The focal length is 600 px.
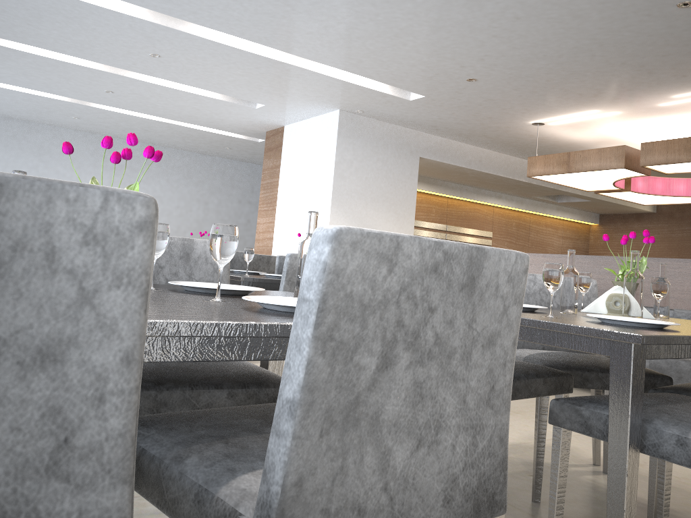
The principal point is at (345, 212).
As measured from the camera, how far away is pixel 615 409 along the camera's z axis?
123cm

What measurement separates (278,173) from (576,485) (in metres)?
6.10

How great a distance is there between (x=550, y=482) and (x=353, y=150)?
18.5ft

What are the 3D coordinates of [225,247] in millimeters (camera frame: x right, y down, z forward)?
(-214, 64, 1058)

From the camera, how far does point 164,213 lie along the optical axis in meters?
10.2

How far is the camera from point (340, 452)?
0.66 metres

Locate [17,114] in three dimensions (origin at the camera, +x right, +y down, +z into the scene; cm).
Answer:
(-473, -141, 859)

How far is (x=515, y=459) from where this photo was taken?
243 centimetres

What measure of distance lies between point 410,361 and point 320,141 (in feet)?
21.0

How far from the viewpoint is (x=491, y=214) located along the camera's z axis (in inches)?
396

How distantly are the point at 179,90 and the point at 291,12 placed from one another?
2698mm

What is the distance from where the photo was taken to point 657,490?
5.38ft

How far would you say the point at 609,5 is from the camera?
3.76 metres

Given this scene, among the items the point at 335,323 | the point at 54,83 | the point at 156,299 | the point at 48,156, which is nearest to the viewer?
the point at 335,323

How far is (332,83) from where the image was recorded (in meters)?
5.86

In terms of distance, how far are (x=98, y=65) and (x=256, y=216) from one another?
5393mm

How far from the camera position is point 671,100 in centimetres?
546

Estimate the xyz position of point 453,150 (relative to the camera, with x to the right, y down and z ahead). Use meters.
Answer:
(1.41, -0.80, 7.80)

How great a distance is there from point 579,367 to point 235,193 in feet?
30.8

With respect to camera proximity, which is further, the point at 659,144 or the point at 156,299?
the point at 659,144

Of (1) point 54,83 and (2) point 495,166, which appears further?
(2) point 495,166

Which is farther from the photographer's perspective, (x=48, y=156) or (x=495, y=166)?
(x=48, y=156)

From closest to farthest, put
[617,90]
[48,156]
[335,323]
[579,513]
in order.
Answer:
[335,323]
[579,513]
[617,90]
[48,156]
